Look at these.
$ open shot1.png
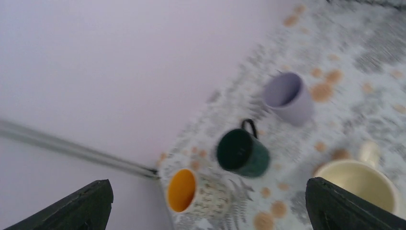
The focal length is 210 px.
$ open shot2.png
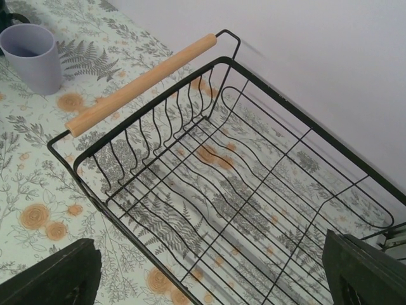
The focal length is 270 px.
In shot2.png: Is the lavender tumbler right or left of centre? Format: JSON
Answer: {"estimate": "left"}
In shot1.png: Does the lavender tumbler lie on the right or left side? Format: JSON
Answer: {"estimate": "right"}
